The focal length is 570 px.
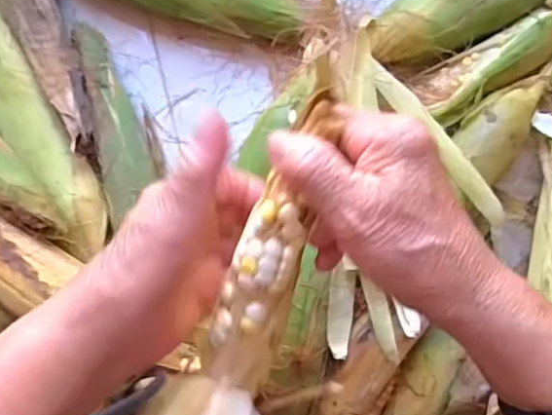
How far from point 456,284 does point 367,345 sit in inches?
7.98

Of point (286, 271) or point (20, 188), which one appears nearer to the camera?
point (286, 271)

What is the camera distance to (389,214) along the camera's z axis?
0.228 meters

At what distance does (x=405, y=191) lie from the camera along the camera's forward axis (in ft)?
0.757

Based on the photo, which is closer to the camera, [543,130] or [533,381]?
[533,381]

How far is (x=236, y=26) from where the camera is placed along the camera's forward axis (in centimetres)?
46.4

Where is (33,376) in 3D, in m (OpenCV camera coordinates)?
(-0.096, 0.068, 0.232)

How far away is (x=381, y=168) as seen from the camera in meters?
0.239

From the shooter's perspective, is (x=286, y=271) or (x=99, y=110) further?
(x=99, y=110)

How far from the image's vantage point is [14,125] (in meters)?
0.445

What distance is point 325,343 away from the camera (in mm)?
416

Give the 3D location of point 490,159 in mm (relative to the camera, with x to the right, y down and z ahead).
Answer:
(166, -36, 435)

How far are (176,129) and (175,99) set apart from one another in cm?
2.4

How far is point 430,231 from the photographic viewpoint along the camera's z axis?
8.92 inches

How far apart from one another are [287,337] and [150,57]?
0.263 meters

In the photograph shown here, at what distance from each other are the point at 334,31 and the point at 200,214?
25.8 centimetres

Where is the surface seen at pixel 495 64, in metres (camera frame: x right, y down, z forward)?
(0.170, -0.109, 0.442)

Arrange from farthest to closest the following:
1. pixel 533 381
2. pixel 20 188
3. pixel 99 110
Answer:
pixel 99 110, pixel 20 188, pixel 533 381

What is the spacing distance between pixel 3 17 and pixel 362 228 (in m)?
0.366

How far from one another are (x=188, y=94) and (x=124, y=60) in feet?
0.194

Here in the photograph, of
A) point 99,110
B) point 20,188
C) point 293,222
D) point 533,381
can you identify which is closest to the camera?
point 533,381

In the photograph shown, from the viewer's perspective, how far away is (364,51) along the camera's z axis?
17.34 inches

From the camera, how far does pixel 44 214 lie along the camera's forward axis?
409mm
